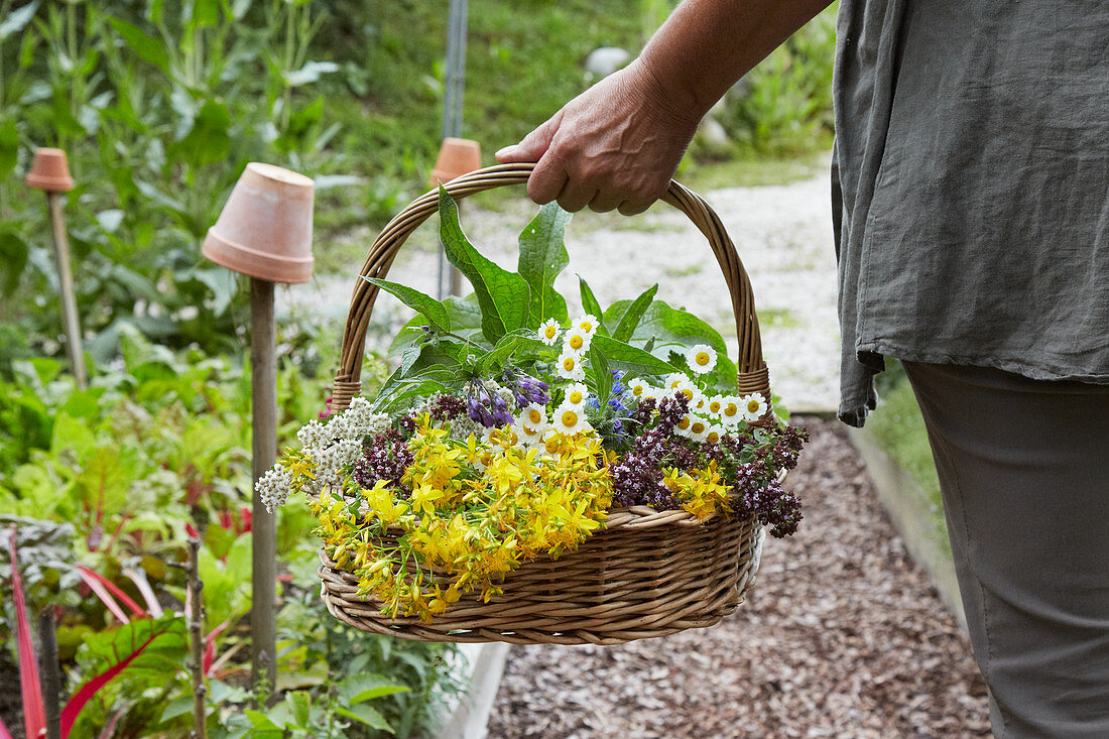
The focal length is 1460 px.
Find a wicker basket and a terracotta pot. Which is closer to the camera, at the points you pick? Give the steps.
Wicker basket: pixel (622, 550), depth ~ 114.6 cm
Terracotta pot: pixel (265, 225), depth ~ 147.0 cm
Comparison: 114.6 < 147.0
Closer: wicker basket
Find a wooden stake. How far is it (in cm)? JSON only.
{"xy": [261, 467], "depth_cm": 152.9}
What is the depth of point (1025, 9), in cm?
105.6
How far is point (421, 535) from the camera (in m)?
1.11
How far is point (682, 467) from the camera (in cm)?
119.5
